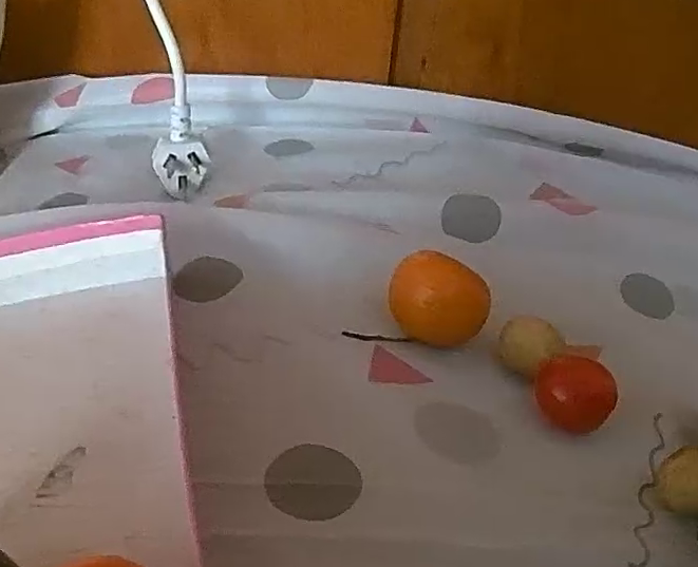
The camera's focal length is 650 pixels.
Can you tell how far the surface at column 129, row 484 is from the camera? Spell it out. Nineteen centimetres
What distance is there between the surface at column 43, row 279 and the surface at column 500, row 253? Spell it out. Twenty-two centimetres
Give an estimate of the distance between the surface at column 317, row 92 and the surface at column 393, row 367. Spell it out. Twenty-five centimetres
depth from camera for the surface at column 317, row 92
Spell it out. Forty-three centimetres
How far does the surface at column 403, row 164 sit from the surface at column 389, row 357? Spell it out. Eighteen centimetres
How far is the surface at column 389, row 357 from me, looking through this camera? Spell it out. Twenty-five centimetres
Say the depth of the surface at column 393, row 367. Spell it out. Twenty-five centimetres
